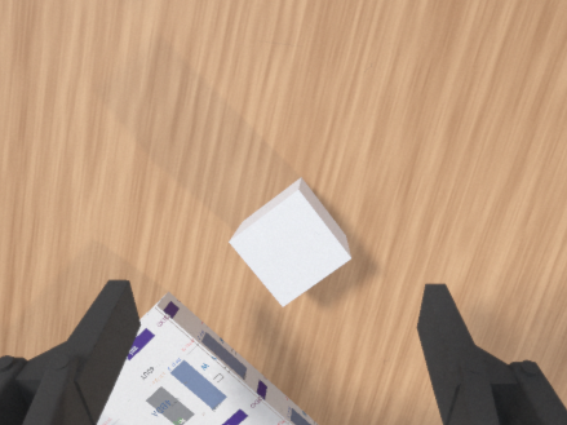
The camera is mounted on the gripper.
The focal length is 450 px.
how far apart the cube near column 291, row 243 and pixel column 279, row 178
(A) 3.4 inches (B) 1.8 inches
B
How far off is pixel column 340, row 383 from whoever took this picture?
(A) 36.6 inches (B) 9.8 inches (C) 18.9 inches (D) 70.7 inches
B
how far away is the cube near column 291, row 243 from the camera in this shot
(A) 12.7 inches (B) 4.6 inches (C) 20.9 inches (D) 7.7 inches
D
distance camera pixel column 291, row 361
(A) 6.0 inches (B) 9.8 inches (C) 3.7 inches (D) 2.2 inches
B
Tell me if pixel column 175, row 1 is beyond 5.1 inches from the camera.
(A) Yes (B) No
A
